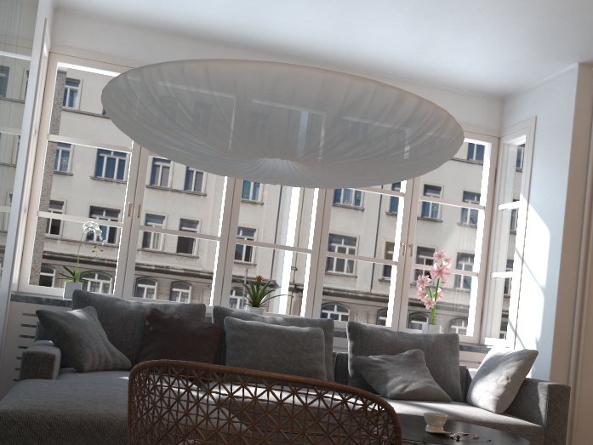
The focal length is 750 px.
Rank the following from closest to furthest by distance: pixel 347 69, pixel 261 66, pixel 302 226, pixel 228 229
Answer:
pixel 261 66 → pixel 228 229 → pixel 347 69 → pixel 302 226

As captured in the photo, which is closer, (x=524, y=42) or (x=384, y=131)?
(x=384, y=131)

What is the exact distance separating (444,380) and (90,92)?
6053 centimetres

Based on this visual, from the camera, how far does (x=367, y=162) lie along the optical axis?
9.40 feet

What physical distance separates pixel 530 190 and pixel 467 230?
164ft

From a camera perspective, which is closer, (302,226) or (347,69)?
(347,69)

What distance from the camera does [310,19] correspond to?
4.97 m

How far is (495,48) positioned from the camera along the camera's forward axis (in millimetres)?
5127

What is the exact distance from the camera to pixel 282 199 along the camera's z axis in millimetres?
59526

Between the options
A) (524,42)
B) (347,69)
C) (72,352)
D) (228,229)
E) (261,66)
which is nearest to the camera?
(261,66)

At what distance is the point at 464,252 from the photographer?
178 feet

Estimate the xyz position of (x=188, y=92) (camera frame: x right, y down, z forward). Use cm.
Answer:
(-36, -43, 254)

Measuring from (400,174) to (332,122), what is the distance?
0.64m

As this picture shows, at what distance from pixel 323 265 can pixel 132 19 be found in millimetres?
2197

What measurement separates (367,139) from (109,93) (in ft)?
3.18

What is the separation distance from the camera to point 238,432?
63.3 inches

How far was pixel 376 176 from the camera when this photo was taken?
3082 mm

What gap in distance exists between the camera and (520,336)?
5341 millimetres

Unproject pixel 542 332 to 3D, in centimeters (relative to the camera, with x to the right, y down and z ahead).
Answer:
(167, 75, 509)

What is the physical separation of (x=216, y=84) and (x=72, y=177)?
61.2 metres

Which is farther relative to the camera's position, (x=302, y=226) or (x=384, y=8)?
(x=302, y=226)

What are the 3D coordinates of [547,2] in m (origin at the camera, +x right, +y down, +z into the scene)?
(1.42, -1.24, 4.39)

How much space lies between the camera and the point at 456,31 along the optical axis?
16.1ft
